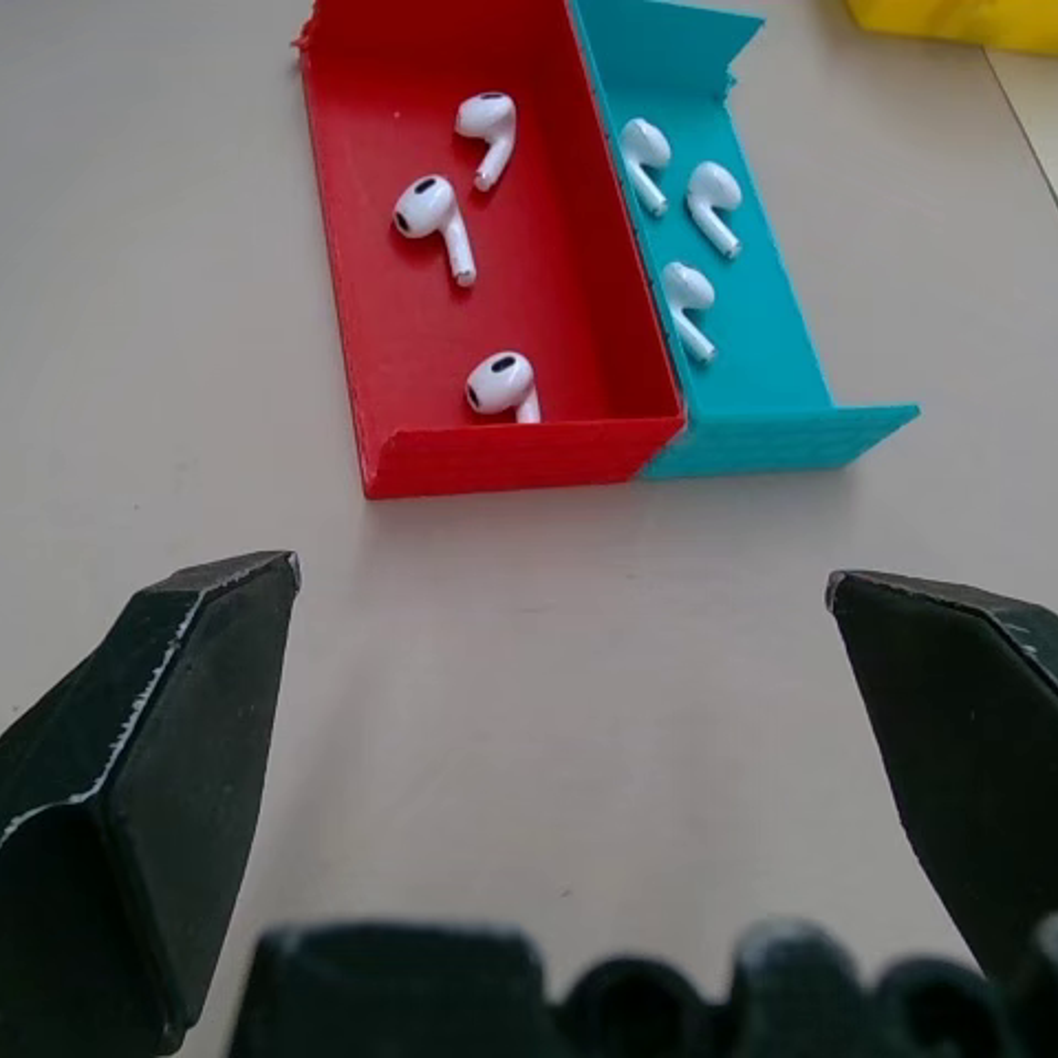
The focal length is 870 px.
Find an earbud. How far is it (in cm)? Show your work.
Position in the image: (428, 210)
Edges: (406, 190), (471, 249)
Size in the image = sqrt((471 - 406)^2 + (249 - 190)^2) = 88 px
Real size ≈ 2.3 cm
Distance = focal length * real size / size in the image = 870 * 2.3 / 88 = 22.7 cm
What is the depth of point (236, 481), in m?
0.20
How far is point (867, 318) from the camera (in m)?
0.29
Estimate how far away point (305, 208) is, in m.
0.24
